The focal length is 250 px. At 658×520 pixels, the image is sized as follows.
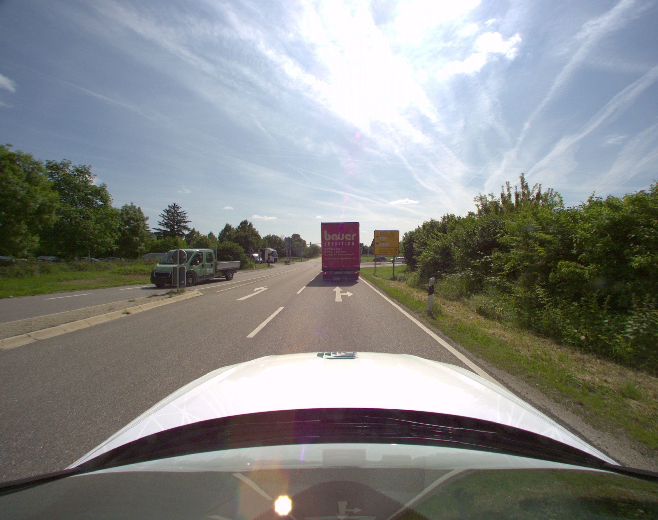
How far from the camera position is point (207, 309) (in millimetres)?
7346

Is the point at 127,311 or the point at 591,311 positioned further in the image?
the point at 127,311

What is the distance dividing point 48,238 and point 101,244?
352 cm

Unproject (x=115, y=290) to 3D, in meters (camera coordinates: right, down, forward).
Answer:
(-10.81, 1.58, 12.19)

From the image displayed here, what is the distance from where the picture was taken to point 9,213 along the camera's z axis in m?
13.3

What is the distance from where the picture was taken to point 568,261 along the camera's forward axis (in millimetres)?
6699

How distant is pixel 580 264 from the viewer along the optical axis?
6.50m

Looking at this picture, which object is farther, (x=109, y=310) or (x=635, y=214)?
(x=109, y=310)

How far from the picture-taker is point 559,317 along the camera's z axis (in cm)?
587

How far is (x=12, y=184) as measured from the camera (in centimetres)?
1326

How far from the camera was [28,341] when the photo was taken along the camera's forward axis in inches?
173

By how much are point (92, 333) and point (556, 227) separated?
1165 cm

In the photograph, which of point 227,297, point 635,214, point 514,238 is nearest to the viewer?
point 635,214

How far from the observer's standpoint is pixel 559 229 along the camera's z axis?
6.98 metres

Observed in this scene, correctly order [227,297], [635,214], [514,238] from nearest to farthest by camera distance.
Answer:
1. [635,214]
2. [514,238]
3. [227,297]

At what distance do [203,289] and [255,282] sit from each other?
3521mm

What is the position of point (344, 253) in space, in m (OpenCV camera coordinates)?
(0.68, -0.33, 16.25)

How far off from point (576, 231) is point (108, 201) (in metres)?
33.0

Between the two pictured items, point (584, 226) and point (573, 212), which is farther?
point (573, 212)

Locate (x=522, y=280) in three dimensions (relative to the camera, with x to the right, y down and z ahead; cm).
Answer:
(574, 66, 749)

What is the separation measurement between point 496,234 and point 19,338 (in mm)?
14556

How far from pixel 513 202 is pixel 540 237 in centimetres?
960

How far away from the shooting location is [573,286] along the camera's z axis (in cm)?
578
